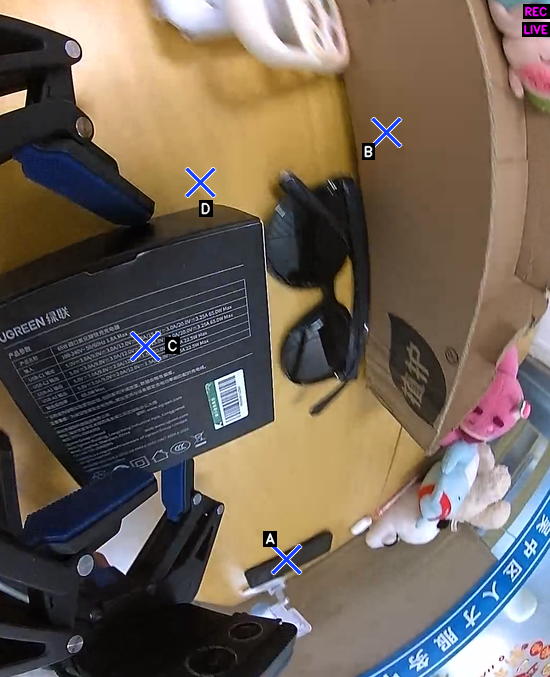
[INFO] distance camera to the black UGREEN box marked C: 9.9 cm
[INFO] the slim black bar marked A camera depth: 44.5 cm
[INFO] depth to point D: 11.6 cm
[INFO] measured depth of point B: 13.5 cm
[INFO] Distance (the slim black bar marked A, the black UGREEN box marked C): 51.0 cm
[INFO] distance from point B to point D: 10.1 cm
